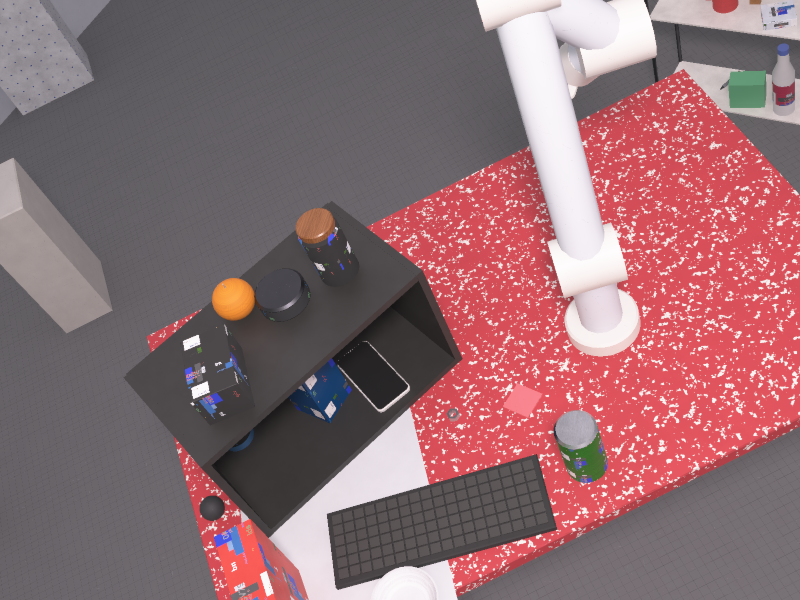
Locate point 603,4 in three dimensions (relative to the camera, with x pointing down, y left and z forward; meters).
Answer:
(-0.404, -0.278, 1.469)

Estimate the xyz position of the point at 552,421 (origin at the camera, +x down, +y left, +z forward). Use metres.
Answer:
(0.199, -0.249, 1.755)

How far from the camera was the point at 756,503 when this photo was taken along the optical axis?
242.7 cm

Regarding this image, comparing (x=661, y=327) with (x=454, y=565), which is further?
(x=661, y=327)

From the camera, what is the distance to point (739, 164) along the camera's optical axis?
1948 mm

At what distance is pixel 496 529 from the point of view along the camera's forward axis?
1.655 meters

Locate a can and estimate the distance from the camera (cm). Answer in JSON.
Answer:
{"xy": [581, 446], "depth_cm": 158.1}

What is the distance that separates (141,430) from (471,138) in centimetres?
133.3

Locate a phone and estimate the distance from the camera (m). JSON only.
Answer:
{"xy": [373, 376], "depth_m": 1.883}

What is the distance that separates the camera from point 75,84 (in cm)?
410.0

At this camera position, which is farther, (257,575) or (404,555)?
(404,555)

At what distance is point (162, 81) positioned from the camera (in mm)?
3991

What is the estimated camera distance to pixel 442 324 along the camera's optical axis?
1.784 meters

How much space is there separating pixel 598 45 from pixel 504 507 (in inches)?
27.93

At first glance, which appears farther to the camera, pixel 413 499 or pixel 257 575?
pixel 413 499

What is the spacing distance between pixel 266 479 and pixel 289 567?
203 millimetres

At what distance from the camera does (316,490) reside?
70.84 inches

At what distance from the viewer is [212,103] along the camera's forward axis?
382.9 cm

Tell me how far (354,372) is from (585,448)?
1.585ft
